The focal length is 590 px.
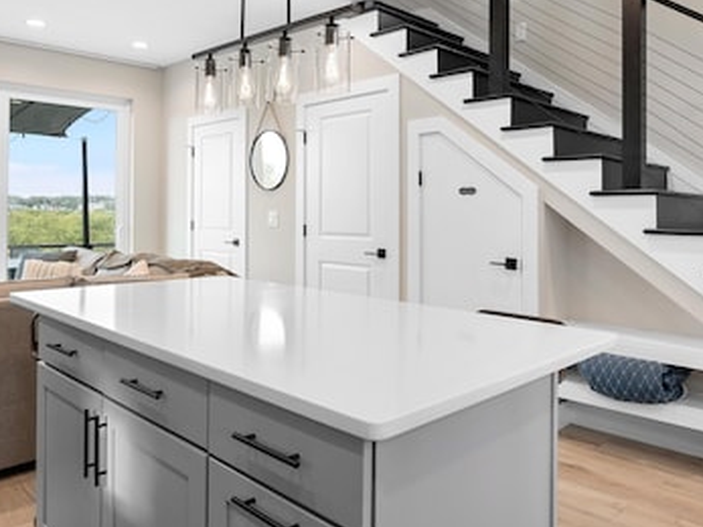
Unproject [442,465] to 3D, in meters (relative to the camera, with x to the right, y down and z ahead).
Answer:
(0.17, 0.37, 1.13)

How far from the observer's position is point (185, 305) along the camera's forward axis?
1.94 metres

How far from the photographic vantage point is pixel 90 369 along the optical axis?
1.75 m

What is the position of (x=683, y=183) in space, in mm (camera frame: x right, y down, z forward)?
(2015, -495, 3649)

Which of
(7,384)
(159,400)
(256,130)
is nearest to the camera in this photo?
(159,400)

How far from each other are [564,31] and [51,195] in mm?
4641

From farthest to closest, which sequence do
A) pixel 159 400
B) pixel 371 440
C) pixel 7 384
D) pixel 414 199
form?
pixel 414 199 → pixel 7 384 → pixel 159 400 → pixel 371 440

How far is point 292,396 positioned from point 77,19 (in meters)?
4.48

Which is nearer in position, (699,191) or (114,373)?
(114,373)

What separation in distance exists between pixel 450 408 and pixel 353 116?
11.5ft

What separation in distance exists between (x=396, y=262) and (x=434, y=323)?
239cm

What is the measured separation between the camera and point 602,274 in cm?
376

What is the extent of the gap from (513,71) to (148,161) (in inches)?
147

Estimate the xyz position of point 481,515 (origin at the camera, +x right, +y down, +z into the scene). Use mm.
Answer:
(256, 499, 1228)

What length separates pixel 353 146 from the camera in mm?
4280

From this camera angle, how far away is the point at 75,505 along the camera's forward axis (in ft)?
6.00

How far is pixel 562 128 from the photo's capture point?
10.8 feet

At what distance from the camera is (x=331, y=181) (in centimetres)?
443

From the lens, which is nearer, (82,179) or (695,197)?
(695,197)

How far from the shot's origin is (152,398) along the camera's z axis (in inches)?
57.2

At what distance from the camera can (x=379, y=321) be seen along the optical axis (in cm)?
171

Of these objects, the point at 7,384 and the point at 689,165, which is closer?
the point at 7,384

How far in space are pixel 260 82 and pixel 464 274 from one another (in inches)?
86.4
